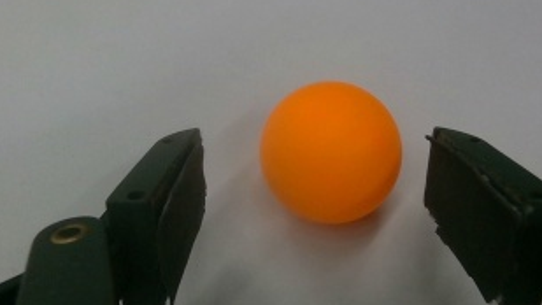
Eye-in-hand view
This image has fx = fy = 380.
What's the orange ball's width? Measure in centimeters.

roughly 3.7 centimeters

